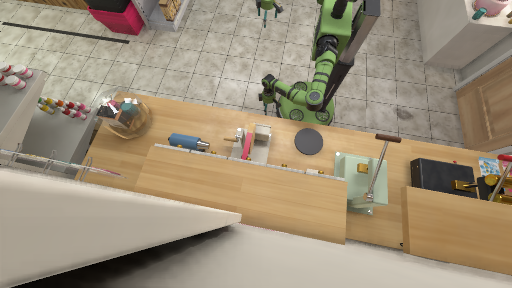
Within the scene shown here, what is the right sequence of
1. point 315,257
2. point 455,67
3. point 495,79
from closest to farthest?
point 315,257
point 495,79
point 455,67

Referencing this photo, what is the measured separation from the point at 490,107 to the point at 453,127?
0.32 m

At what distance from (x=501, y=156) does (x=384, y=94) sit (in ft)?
5.88

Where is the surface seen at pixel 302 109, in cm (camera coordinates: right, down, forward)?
(44.7, -33.2, 195.8)

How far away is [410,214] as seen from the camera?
49.3cm

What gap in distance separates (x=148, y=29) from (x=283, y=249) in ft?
10.62

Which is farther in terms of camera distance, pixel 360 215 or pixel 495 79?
pixel 495 79

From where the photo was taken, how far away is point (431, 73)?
2.38 m

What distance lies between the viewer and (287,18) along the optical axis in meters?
2.69

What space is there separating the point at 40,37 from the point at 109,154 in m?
2.83

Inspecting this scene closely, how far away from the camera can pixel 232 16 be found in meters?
2.71

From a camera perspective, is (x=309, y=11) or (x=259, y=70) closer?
(x=259, y=70)

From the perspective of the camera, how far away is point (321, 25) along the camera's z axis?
1119 millimetres

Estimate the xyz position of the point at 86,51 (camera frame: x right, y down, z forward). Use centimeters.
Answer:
(-210.0, -114.6, 252.4)

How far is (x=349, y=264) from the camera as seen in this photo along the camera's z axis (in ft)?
0.64

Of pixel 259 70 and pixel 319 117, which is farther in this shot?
pixel 259 70

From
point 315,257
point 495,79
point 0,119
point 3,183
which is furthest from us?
point 495,79

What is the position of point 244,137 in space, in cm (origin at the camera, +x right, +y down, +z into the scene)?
(-5.9, -3.3, 104.5)

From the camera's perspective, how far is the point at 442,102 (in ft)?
7.37

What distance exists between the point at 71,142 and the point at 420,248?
1.60 metres

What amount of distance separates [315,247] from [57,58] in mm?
3542

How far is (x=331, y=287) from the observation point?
101 mm

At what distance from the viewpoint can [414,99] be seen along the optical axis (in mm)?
2261
